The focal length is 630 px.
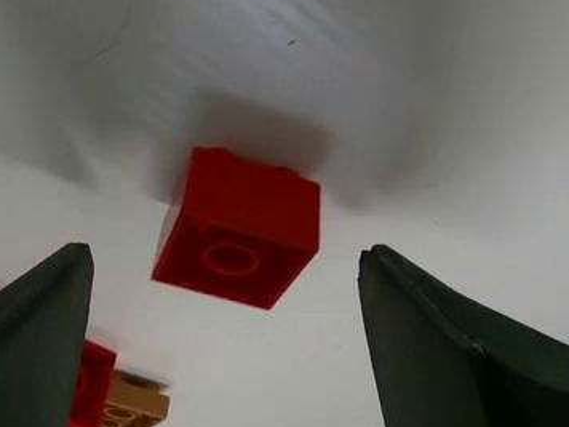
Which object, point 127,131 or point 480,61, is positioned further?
point 127,131

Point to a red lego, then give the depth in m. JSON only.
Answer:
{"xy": [237, 227], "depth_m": 0.134}

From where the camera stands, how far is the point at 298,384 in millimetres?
261

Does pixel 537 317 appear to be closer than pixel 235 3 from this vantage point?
No

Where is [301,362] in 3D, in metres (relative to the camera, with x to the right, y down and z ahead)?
(0.006, 0.056, 0.244)

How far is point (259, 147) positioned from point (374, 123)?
0.027 m

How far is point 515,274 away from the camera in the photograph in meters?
0.185

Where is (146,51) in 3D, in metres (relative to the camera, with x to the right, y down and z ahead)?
(-0.029, -0.033, 0.126)

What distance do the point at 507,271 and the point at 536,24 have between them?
86 millimetres

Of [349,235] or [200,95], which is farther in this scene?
[349,235]

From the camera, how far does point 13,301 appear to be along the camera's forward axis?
0.334 feet

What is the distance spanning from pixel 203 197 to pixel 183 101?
22 millimetres

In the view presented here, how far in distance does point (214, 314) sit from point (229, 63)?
11.1 cm

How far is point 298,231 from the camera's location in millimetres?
140

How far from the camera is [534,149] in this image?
0.143 m

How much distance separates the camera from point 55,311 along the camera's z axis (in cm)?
11.4

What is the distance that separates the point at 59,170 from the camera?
0.159m

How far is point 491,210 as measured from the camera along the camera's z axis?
0.162 metres
